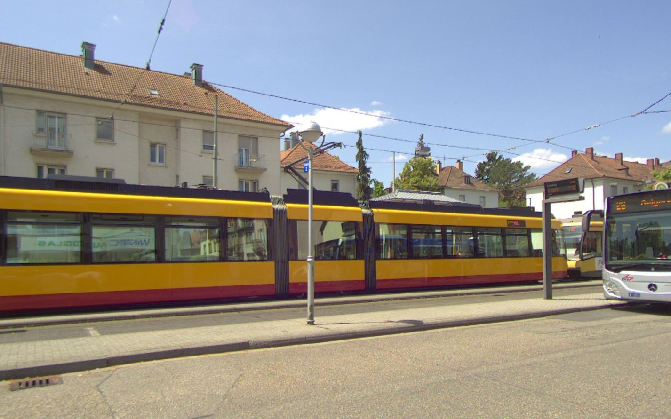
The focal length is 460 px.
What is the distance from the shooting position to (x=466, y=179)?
250 feet

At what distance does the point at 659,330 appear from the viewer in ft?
28.0

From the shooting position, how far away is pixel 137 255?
11733 mm

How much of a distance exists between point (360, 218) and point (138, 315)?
8288 mm

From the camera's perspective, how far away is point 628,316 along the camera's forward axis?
1039cm

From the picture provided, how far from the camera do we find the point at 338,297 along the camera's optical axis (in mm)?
13497

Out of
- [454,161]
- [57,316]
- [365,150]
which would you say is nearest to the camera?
[57,316]

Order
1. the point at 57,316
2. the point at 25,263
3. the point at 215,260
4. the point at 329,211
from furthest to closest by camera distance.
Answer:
the point at 329,211
the point at 215,260
the point at 25,263
the point at 57,316

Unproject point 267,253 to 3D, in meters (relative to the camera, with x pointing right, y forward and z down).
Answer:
(-2.08, 13.87, 1.28)

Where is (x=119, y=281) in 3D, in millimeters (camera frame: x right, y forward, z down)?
(-5498, 11396, 1761)

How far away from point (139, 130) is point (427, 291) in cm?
2156

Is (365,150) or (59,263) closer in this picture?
(59,263)

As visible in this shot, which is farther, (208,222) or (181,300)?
(208,222)

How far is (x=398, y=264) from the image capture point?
55.0 ft

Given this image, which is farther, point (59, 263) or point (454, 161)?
point (454, 161)

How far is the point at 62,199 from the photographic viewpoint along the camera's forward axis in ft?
35.7

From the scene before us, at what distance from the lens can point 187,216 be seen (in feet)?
48.7

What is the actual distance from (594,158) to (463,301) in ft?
204

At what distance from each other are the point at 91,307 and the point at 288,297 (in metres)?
5.02

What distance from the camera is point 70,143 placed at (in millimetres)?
25907

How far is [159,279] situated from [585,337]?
383 inches

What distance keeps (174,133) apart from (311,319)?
24.5 meters

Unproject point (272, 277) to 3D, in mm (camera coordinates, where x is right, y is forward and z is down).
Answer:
(-1930, 13882, 1979)
